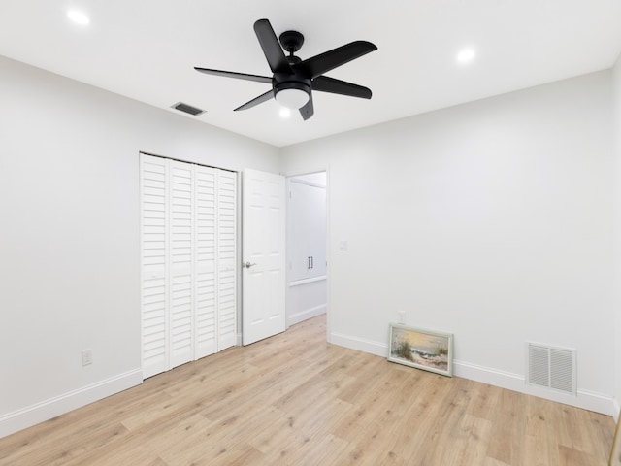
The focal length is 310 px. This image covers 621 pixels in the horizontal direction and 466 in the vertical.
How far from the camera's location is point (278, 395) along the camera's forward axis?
2.64 meters

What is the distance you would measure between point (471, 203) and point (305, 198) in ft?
8.58

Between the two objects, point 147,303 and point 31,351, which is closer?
point 31,351

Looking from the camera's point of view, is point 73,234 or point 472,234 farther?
point 472,234

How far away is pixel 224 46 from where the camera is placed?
2080 millimetres

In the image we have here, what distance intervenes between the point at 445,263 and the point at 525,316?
2.57ft

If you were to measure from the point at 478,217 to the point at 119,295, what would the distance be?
133 inches

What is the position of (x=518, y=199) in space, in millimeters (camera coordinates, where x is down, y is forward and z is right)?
(-295, 2695, 1834)

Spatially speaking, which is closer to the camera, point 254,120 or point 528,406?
point 528,406

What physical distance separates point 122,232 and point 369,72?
8.29ft

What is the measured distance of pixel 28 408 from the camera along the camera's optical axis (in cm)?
223

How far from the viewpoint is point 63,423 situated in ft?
7.44

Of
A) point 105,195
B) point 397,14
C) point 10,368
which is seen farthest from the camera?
point 105,195

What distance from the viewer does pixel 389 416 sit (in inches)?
92.0

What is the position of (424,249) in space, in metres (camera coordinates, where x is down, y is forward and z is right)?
(0.17, 3.21, 1.20)

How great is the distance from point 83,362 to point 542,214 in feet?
13.2

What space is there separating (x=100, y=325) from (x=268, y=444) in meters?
1.75

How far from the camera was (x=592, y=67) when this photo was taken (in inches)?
91.9

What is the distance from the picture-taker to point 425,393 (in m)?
2.67

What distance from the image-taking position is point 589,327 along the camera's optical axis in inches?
95.1

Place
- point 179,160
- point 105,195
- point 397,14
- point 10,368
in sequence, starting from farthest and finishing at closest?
point 179,160 > point 105,195 > point 10,368 > point 397,14

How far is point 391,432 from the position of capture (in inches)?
84.8

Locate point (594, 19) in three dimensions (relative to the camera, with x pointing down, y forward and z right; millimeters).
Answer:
(-1265, 1816, 1686)
